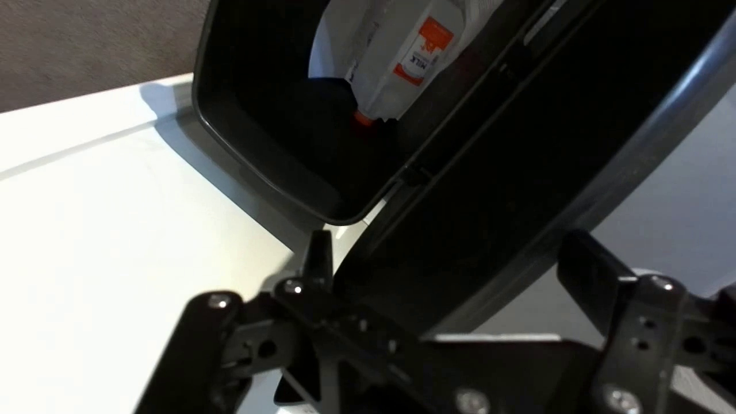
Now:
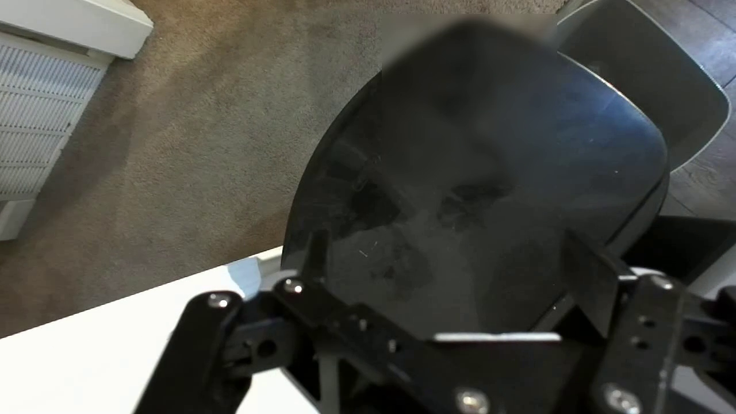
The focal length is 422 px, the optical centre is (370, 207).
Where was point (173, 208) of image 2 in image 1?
[66, 37]
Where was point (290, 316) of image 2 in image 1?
on the gripper
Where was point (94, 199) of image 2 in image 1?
out of view
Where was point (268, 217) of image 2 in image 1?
[182, 49]
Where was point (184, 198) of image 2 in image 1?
[78, 25]
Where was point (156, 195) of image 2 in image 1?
[40, 20]
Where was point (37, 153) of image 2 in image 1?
out of view
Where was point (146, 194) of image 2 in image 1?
[27, 18]
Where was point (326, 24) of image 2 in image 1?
out of view
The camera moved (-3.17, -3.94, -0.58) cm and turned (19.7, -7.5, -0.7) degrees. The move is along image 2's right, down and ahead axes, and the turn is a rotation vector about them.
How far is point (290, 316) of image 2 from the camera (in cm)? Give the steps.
Match in image 1: it moves with the camera, so can't triangulate
Estimated depth ≈ 10.9 cm
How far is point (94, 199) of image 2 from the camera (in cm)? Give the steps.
Match in image 1: out of view, so can't triangulate
Estimated depth ≈ 133.4 cm
